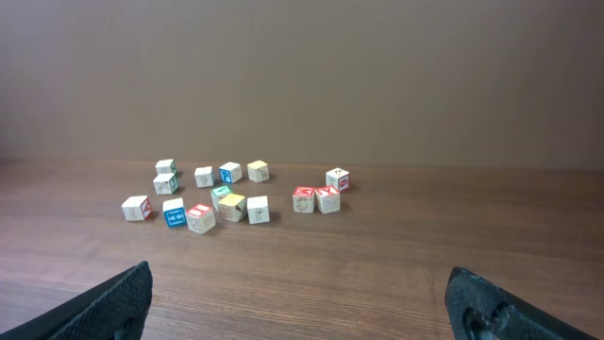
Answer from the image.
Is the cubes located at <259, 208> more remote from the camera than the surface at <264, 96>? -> No.
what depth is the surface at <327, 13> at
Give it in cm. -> 52.4 centimetres.
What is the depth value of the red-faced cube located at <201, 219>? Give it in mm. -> 438 millimetres.
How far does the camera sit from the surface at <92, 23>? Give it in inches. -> 24.3 inches.
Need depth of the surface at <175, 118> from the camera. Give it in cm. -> 67.4 centimetres.
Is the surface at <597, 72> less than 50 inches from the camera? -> Yes.
